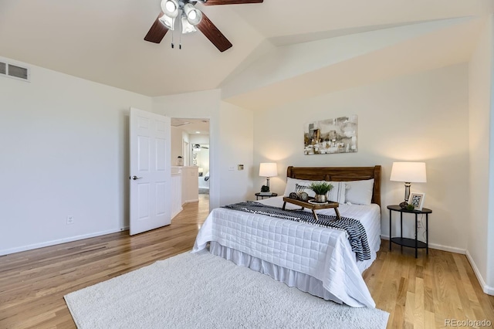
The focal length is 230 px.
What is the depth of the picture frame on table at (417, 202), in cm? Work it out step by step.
Edge pixels: (417, 192), (415, 209)
Physical span ≈ 22.3 cm
Span in the image = sqrt((417 - 415)^2 + (209 - 192)^2) = 17 px
Depth = focal length * physical span / span in the image = 230 * 22.3 / 17 = 301.7 cm
